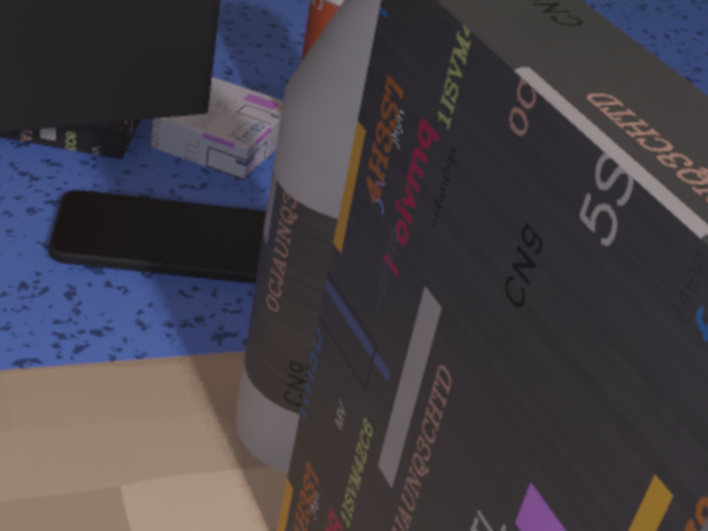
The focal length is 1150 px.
Looking at this photo, what's the depth of the box @ (225, 131)?
78.4 cm
Am I right that the point at (199, 229) is closer to the camera than the point at (532, 85), or not?
no
Distance from camera to the point at (110, 127) minus distance to the point at (88, 3): what is it?
27.9 cm
How far back from the lens is the phone @ (158, 236)?
69.7 cm
What is the distance between the camera and the point at (576, 514)?
30.6 cm
